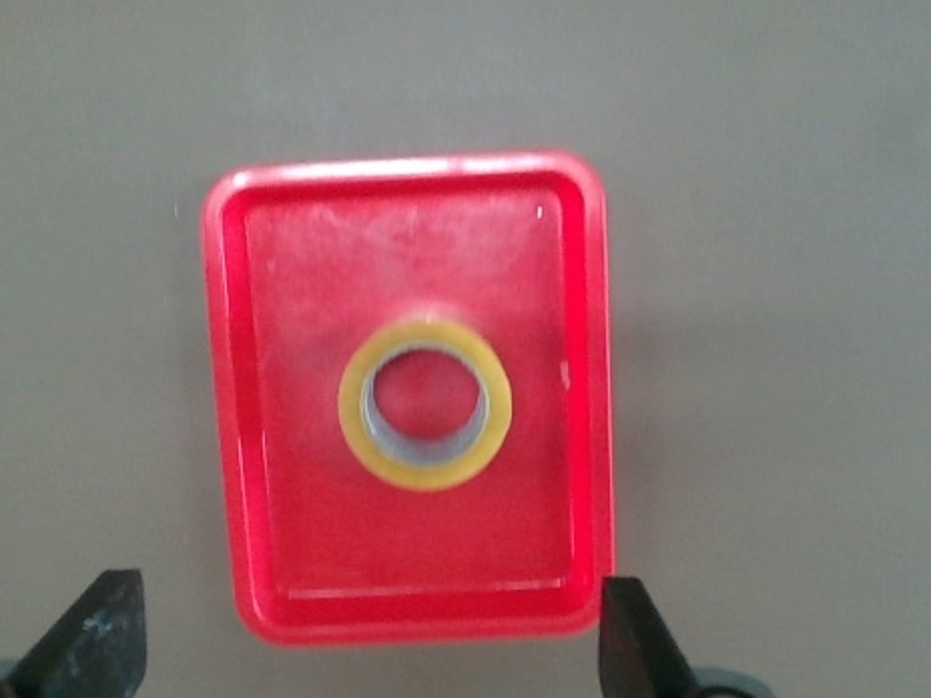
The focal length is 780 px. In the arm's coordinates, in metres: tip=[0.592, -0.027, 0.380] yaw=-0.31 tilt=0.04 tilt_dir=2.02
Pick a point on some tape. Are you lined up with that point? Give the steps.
Tape: at (406, 460)
Where the gripper would land: (424, 348)
Gap right in the picture ≈ -0.012 m
Gap up in the picture ≈ -0.068 m
Picture right, in the arm's axes = (cos(yaw), sin(yaw)) = (cos(-0.31), sin(-0.31)) = (0.952, -0.305)
Picture up, in the arm's axes = (-sin(yaw), cos(yaw)) = (0.305, 0.952)
Move = gap right · picture right + gap up · picture up = -0.012 · (0.952, -0.305) + (-0.068) · (0.305, 0.952) = (-0.032, -0.061) m
Target = tip + move = (0.592, -0.027) + (-0.032, -0.061) = (0.560, -0.088) m
Distance to move = √((-0.032)² + (-0.061)²) = 0.069 m
Lined up (within 0.02 m)? 0.069 ≥ 0.02, so no
